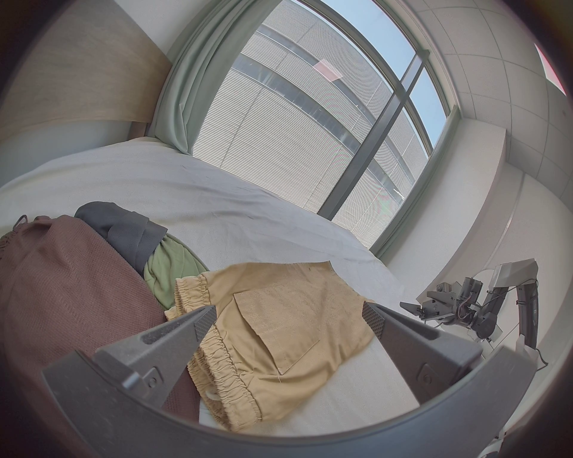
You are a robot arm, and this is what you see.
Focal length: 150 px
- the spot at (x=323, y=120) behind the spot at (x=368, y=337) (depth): 825 mm
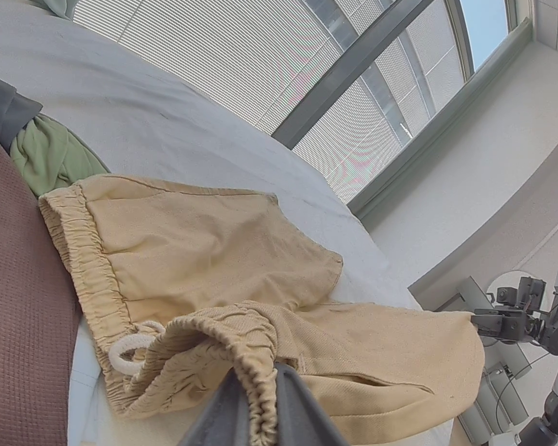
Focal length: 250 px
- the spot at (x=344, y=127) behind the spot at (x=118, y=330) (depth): 1522 mm
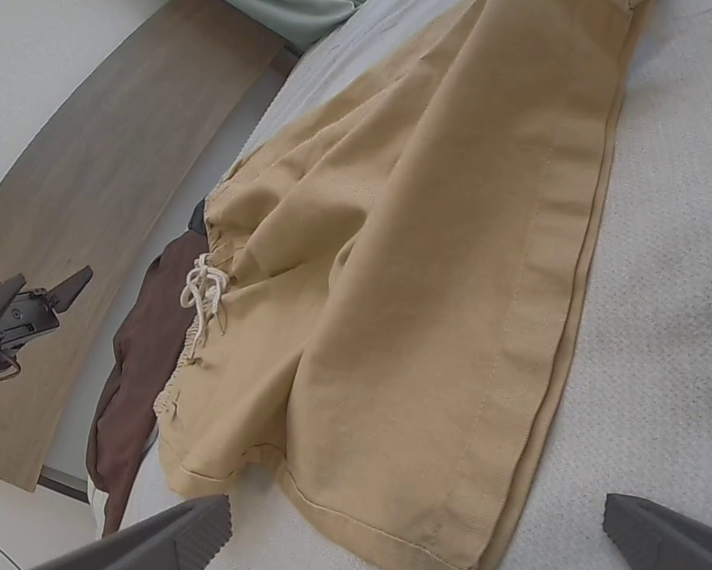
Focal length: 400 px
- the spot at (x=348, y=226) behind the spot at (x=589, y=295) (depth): 82 mm
